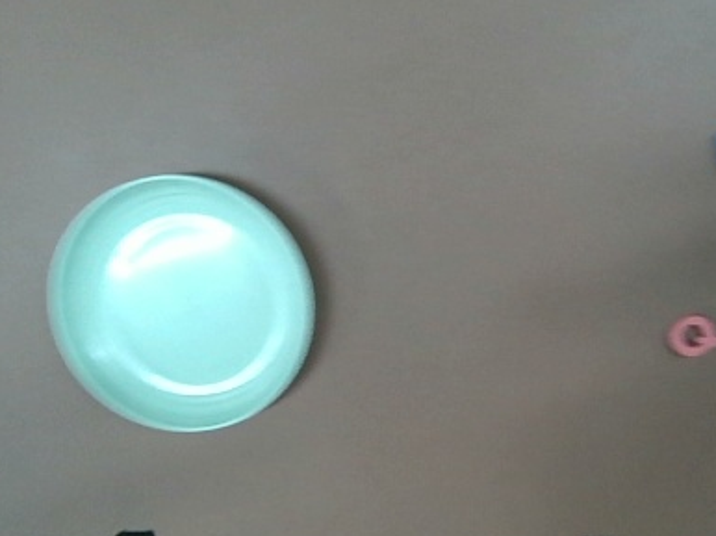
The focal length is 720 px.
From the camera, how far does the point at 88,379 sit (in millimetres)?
575

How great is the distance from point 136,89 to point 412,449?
1.157ft

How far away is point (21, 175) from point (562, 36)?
426mm

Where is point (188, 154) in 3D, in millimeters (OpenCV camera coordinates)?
(-128, -86, 565)

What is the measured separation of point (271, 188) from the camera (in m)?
0.561

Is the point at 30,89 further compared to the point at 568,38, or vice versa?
the point at 30,89

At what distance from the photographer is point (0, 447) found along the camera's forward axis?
61.9cm

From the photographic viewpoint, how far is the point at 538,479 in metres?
0.571

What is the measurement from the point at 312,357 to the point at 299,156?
0.515ft

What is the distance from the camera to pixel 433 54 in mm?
534

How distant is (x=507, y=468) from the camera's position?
0.573 meters

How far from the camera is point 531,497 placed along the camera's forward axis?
57.4 cm

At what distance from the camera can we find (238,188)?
1.852 ft

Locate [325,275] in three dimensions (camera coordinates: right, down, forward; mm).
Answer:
(-24, 6, 566)

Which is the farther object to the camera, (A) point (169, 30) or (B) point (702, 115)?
(A) point (169, 30)

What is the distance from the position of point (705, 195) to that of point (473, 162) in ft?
0.582

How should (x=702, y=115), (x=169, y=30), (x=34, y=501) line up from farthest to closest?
(x=34, y=501), (x=169, y=30), (x=702, y=115)

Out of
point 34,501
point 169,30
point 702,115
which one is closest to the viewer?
point 702,115

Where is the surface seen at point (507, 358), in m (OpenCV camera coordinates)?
(0.118, 0.072, 0.560)

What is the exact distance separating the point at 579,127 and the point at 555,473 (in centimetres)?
27.6

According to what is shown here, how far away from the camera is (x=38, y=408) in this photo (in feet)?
2.002

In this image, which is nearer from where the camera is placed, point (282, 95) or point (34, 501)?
point (282, 95)

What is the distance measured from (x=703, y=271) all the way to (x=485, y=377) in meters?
0.188
